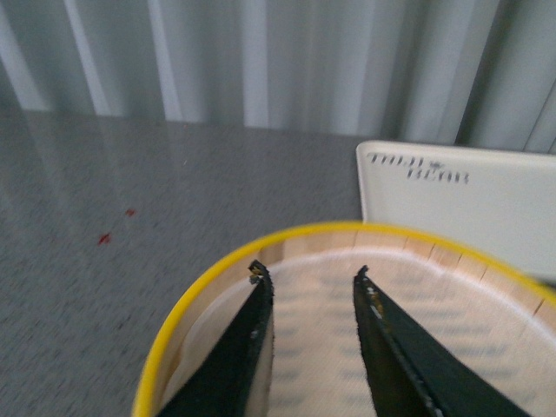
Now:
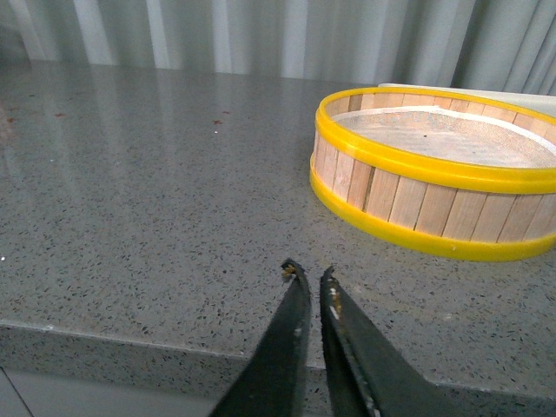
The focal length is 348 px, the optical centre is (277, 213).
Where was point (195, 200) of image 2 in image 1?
out of view
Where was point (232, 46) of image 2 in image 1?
[180, 90]
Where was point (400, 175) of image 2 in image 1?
out of view
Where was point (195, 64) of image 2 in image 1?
[142, 109]
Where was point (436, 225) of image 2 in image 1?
out of view
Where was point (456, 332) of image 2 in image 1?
out of view
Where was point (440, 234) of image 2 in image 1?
out of view
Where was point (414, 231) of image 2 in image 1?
out of view
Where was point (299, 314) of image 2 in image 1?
on the gripper
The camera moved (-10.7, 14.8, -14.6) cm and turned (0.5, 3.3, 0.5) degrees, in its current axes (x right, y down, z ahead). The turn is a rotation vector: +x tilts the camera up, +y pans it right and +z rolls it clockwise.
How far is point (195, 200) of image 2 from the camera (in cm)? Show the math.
In image 1: out of view, so can't triangulate
Depth ~ 28.7 cm
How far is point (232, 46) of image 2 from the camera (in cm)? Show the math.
In image 1: (180, 90)
Lens distortion: small
Corrected for the turn = (180, 90) rotated by (-0.5, -3.3, -0.5) degrees = (157, 92)
Shift in x = 157 - 232 = -75 px
Pixels from centre = 157 - 277 = -120 px
Depth = (focal length * move right - pixels from centre * move ahead) / shift = (348 * (-10.7) - (-120) * (-14.6)) / (-75) = (-3723.6 - 1752) / (-75) = -5475.6 / (-75) = 73.0 cm
